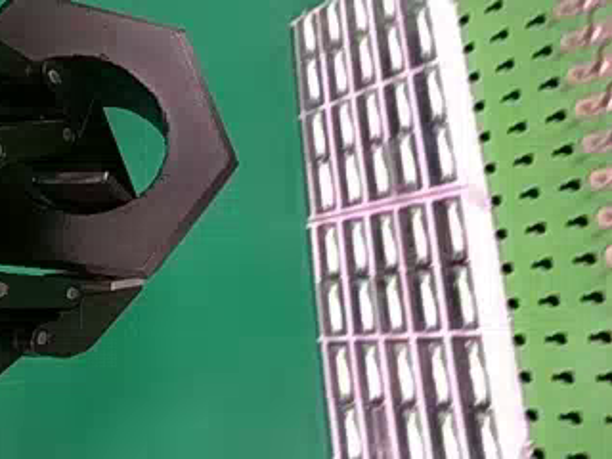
For my depth test, please say which of the point at (509, 146) and the point at (232, 297) is the farther object.
The point at (509, 146).
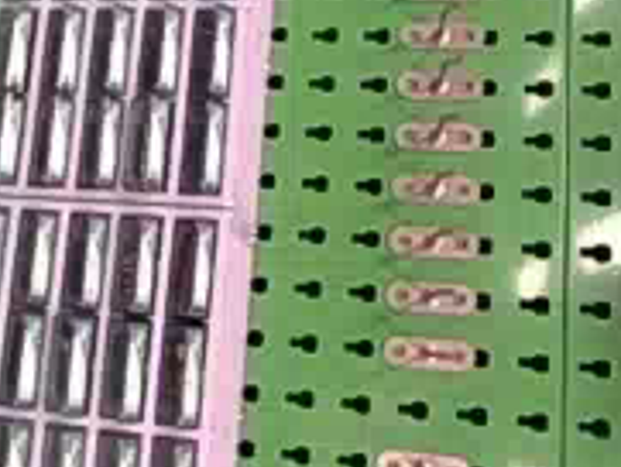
For my depth test, please say which of the point at (259, 413) and the point at (80, 25) is the farther object.
The point at (259, 413).
